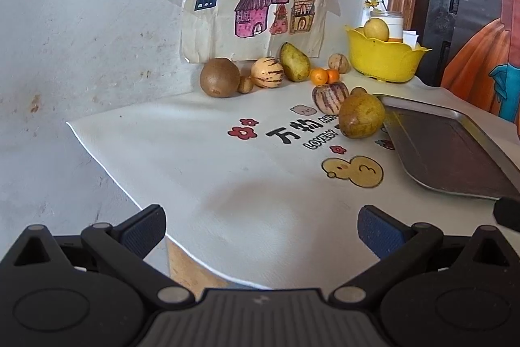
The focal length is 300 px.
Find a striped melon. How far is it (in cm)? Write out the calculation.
Pixel: (267, 72)
Endpoints: (250, 73), (284, 73)
Size in the image = 284 - 250 = 34 px
True size ~ 5.3 cm
Depth = focal length * true size / size in the image = 300 * 5.3 / 34 = 46.8 cm
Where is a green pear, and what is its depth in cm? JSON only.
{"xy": [294, 61], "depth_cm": 51.8}
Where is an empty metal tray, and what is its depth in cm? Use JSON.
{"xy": [458, 151], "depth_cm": 35.5}
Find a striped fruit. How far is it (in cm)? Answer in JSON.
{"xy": [330, 98], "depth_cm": 38.6}
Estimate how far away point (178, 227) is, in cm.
19.1
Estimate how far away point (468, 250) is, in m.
0.069
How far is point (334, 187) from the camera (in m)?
0.254
